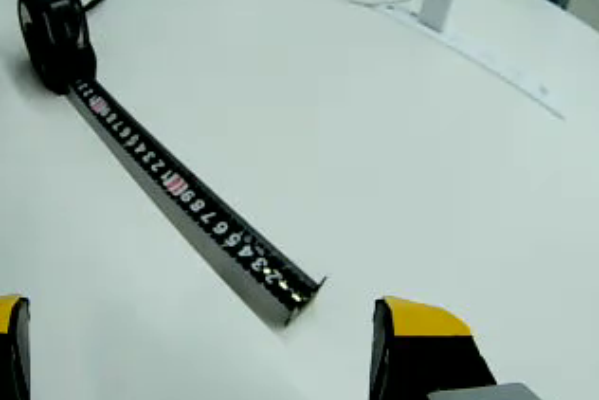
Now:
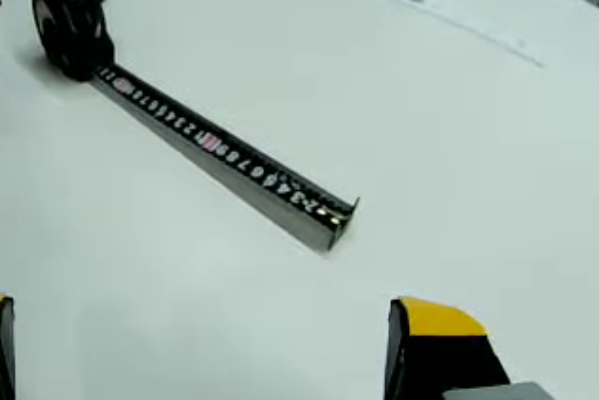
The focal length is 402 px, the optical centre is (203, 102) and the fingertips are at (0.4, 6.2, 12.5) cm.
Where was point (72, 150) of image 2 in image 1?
[35, 171]
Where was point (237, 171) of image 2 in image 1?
[199, 224]
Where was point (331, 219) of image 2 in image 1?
[292, 295]
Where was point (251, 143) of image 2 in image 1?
[218, 192]
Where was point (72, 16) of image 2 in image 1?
[52, 25]
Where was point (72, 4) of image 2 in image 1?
[52, 13]
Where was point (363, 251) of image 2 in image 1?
[326, 328]
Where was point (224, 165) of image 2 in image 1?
[186, 215]
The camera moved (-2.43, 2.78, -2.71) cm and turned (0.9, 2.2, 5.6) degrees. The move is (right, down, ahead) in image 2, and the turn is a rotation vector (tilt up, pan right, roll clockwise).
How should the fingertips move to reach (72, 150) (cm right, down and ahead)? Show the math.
Match in image 1: (35, 171)
Lens distortion: too large to triangulate
Depth by eye ≈ 26.6 cm
Right of the camera ≈ -9.0 cm
Down from the camera ≈ 3.3 cm
From the fingertips = (right, down, depth) - fingertips = (-9.0, 3.3, 26.6) - (0.4, 6.2, 12.5) = (-9.4, -2.9, 14.1) cm
Between the fingers? no
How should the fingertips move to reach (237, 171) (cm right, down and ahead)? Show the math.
Match in image 1: (199, 224)
Lens distortion: small
Without the rotation = (199, 224) rotated by (-0.9, -2.2, -5.6) degrees = (196, 232)
Disparity in y = 232 - 171 = 61 px
Pixels from centre = 232 - 102 = 130 px
Depth = (focal length * move down - pixels from centre * move ahead) / disparity = (402 * 2.78 - 130 * (-2.71)) / 61 = (1117.56 - (-352.3)) / 61 = 1469.86 / 61 = 24.1 cm
Right of the camera = (x - centre x) * depth / focal length = (237 - 203) * 24.1 / 402 = 2.0 cm
Down from the camera = (y - centre y) * depth / focal length = (171 - 102) * 24.1 / 402 = 4.1 cm
From the fingertips = (right, down, depth) - fingertips = (2.0, 4.1, 24.1) - (0.4, 6.2, 12.5) = (1.6, -2.1, 11.6) cm
Between the fingers? no
